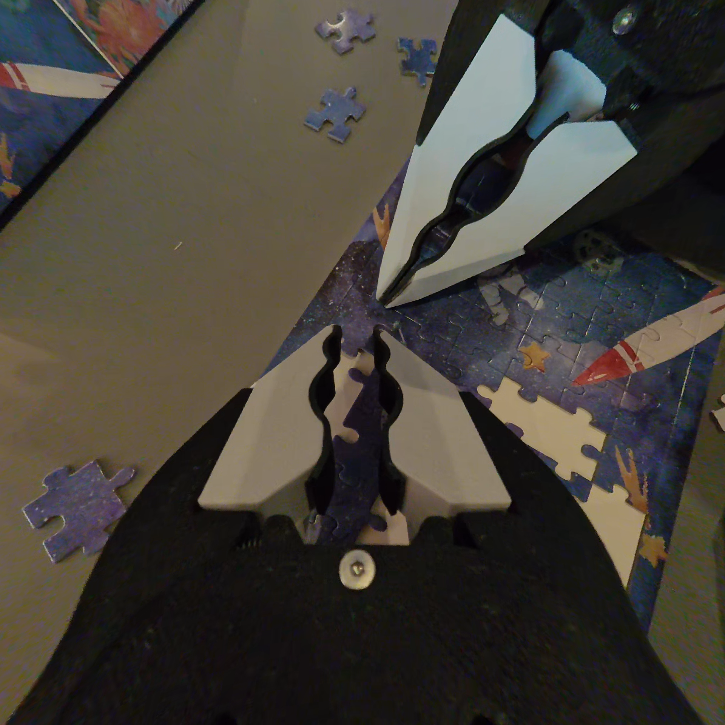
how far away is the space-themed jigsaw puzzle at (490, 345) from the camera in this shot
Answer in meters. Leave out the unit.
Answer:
0.165
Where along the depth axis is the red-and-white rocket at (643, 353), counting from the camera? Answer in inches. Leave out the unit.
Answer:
6.8
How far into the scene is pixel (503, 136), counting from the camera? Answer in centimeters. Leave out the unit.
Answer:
10.7
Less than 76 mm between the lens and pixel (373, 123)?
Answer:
Nope.
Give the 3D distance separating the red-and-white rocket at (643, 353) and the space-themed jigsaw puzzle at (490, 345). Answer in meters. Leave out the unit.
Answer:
0.091
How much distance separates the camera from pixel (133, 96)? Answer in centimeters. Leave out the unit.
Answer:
17.5
